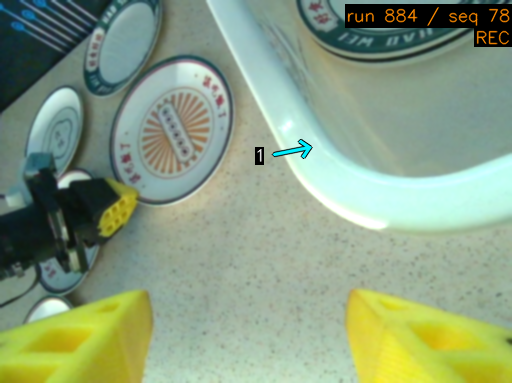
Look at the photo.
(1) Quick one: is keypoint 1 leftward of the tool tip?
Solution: No.
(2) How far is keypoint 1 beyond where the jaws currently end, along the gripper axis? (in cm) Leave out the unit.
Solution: 2.6
